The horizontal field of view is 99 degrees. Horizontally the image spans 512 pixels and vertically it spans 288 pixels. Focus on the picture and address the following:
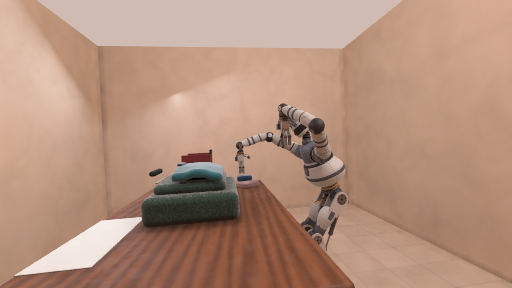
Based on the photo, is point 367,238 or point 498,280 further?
point 367,238

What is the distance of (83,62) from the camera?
9.036ft

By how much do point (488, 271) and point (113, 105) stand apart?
438.1 centimetres

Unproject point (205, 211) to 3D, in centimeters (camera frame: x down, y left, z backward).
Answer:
(32.0, 23.9, -103.5)

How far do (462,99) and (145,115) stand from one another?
11.812 ft

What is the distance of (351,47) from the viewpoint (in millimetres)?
3343

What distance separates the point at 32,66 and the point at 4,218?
1.33 metres

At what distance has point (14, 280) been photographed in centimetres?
65.7

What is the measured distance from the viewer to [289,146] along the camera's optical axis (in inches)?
72.55

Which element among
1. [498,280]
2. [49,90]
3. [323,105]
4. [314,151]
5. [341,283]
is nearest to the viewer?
[341,283]

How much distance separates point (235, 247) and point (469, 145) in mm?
2106

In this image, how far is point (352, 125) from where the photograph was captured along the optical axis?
3.42 meters

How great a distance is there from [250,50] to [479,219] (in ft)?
10.57

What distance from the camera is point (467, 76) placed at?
5.833 ft

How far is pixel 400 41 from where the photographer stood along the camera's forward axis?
2425 millimetres

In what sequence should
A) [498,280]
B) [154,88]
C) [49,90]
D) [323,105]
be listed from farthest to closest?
[323,105], [154,88], [49,90], [498,280]

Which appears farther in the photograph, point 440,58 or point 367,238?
point 367,238

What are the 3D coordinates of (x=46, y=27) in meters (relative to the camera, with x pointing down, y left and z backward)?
(-1.171, 2.105, -2.195)

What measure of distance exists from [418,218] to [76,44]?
4.37 m

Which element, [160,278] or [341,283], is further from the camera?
[160,278]

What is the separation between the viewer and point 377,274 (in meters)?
1.73

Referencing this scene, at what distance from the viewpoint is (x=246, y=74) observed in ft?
11.08

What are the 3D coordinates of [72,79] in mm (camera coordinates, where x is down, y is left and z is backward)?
(-749, 2131, -2537)
